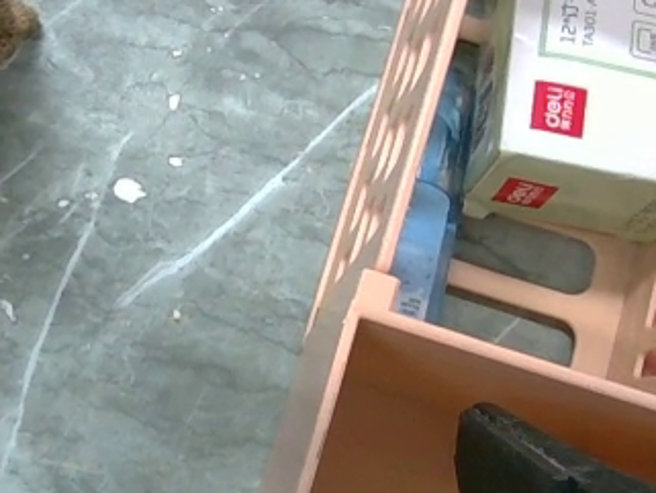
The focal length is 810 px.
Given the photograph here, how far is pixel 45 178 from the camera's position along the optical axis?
0.220 metres

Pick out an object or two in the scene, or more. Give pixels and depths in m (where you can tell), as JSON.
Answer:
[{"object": "orange file rack", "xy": [387, 350]}, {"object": "white box", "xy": [622, 21], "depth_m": 0.205}]

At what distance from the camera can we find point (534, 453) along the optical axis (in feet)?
0.384

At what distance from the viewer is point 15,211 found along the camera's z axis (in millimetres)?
217

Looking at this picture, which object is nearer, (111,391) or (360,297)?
(360,297)

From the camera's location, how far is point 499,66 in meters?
0.206

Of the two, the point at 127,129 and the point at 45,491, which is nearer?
the point at 45,491

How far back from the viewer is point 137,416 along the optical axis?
0.208m

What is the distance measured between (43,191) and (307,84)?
0.081 m

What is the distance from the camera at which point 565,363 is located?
0.744 feet

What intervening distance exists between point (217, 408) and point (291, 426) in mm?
42

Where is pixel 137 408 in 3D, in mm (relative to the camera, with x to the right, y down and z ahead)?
(-51, 43, 209)

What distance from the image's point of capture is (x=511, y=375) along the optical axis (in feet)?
0.465

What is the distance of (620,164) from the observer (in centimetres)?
19.5

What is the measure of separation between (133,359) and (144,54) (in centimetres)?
8.8

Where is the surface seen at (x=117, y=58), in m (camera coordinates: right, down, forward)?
(-0.061, -0.054, 0.232)

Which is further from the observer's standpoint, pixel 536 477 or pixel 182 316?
pixel 182 316

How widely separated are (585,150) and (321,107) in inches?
3.00
